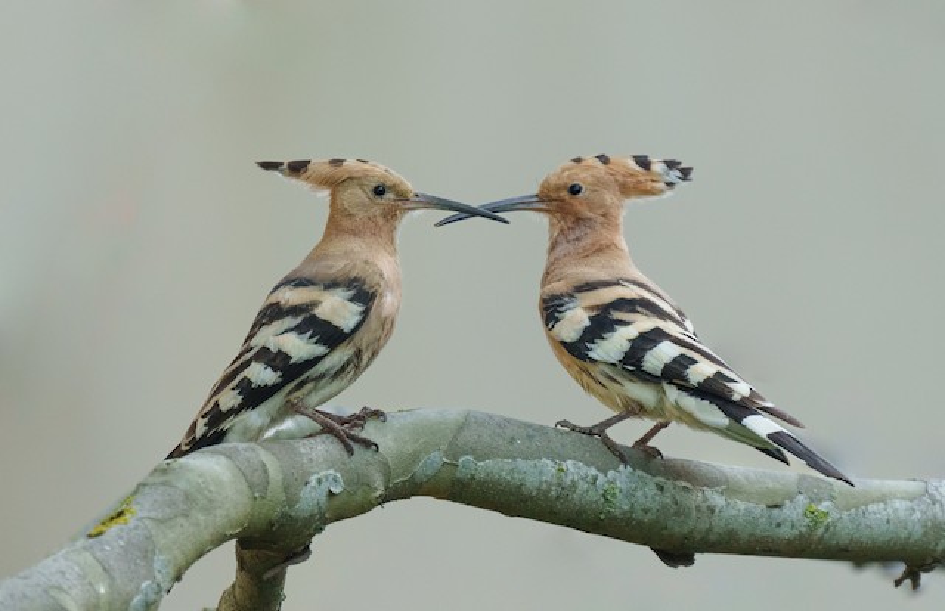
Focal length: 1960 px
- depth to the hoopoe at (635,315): 34.9 in
